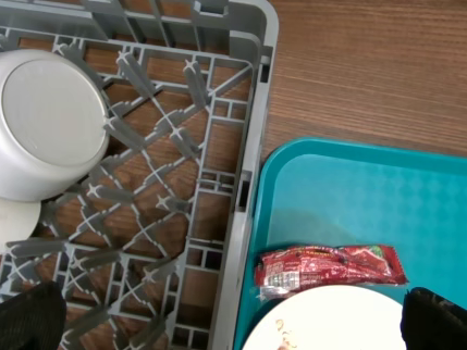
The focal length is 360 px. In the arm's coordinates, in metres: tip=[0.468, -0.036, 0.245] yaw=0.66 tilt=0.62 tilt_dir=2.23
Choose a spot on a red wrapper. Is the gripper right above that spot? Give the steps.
Red wrapper: at (295, 269)
Spot straight below the gripper: (234, 261)
Offset right in the picture ≈ 0.054 m
Offset up in the picture ≈ -0.012 m
Picture right, in the arm's axes = (cos(yaw), sin(yaw)) = (cos(0.66), sin(0.66)) = (0.790, 0.613)
Picture up, in the arm's axes = (-sin(yaw), cos(yaw)) = (-0.613, 0.790)
Move = offset right * picture right + offset up * picture up = 0.054 * (0.790, 0.613) + (-0.012) * (-0.613, 0.790) = (0.050, 0.024) m
Goal = tip + move = (0.468, -0.036) + (0.050, 0.024) = (0.518, -0.012) m
Length of the move = sqrt(0.050^2 + 0.024^2) = 0.055 m
Lined up (within 0.02 m)? 0.055 >= 0.02, so no
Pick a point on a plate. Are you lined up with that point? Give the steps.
Plate: at (329, 332)
Spot straight below the gripper: (234, 261)
Offset right in the picture ≈ 0.085 m
Offset up in the picture ≈ -0.068 m
Picture right, in the arm's axes = (cos(yaw), sin(yaw)) = (cos(0.66), sin(0.66)) = (0.790, 0.613)
Picture up, in the arm's axes = (-sin(yaw), cos(yaw)) = (-0.613, 0.790)
Move = offset right * picture right + offset up * picture up = 0.085 * (0.790, 0.613) + (-0.068) * (-0.613, 0.790) = (0.109, -0.002) m
Goal = tip + move = (0.468, -0.036) + (0.109, -0.002) = (0.577, -0.038) m
Length of the move = sqrt(0.109^2 + (-0.002)^2) = 0.109 m
Lined up (within 0.02 m)? 0.109 >= 0.02, so no
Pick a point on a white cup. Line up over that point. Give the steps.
White cup: at (20, 111)
Spot straight below the gripper: (234, 261)
Offset right in the picture ≈ -0.144 m
Offset up in the picture ≈ 0.098 m
Picture right, in the arm's axes = (cos(yaw), sin(yaw)) = (cos(0.66), sin(0.66)) = (0.790, 0.613)
Picture up, in the arm's axes = (-sin(yaw), cos(yaw)) = (-0.613, 0.790)
Move = offset right * picture right + offset up * picture up = -0.144 * (0.790, 0.613) + 0.098 * (-0.613, 0.790) = (-0.174, -0.011) m
Goal = tip + move = (0.468, -0.036) + (-0.174, -0.011) = (0.294, -0.047) m
Length of the move = sqrt((-0.174)^2 + (-0.011)^2) = 0.174 m
Lined up already (within 0.02 m)? 0.174 >= 0.02, so no
